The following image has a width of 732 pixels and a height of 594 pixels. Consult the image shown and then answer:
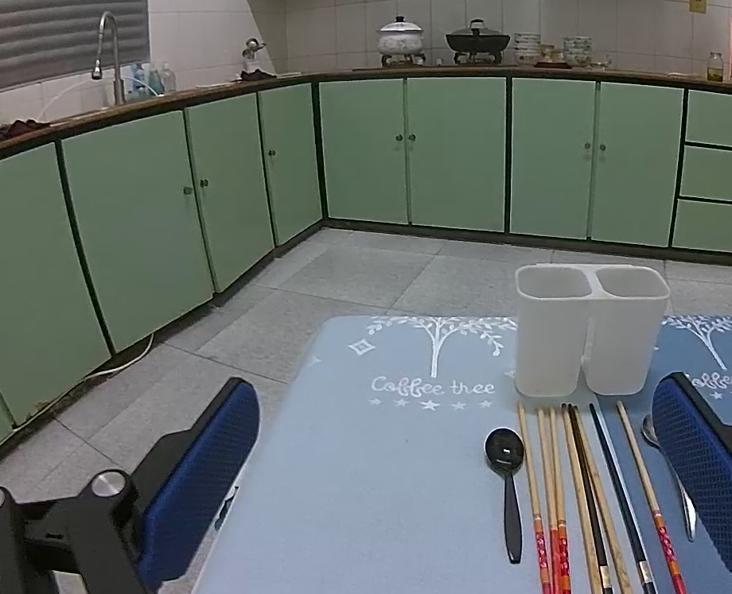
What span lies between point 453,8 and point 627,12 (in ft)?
2.997

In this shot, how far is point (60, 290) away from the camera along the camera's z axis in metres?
1.234

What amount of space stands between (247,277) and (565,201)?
1.393 m

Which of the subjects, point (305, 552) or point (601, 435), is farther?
point (601, 435)

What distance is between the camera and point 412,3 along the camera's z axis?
2283 millimetres

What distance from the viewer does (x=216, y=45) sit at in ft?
7.293

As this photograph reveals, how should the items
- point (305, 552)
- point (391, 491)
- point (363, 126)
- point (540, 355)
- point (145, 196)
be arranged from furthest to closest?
point (363, 126) → point (145, 196) → point (540, 355) → point (391, 491) → point (305, 552)

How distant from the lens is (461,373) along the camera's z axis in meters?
0.532

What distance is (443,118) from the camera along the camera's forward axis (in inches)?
78.27

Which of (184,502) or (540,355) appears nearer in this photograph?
(184,502)

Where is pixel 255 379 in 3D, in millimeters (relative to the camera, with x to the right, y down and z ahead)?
(-331, 247, 1416)

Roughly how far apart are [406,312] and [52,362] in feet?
3.920

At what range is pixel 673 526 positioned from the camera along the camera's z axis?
0.304 m

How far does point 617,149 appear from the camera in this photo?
1.703 metres

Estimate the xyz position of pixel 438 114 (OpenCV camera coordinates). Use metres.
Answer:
(0.300, -0.787, 1.985)

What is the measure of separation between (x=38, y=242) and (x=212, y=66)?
151.4 cm

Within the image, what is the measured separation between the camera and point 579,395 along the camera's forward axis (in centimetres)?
47.0

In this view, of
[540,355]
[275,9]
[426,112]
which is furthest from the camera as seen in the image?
[275,9]

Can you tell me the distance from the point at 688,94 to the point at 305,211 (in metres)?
1.788

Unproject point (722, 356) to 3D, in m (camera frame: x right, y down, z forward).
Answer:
(0.421, 0.086, 0.471)

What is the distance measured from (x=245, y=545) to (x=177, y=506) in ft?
1.064

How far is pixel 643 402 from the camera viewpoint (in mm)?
440

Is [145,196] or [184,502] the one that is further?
[145,196]
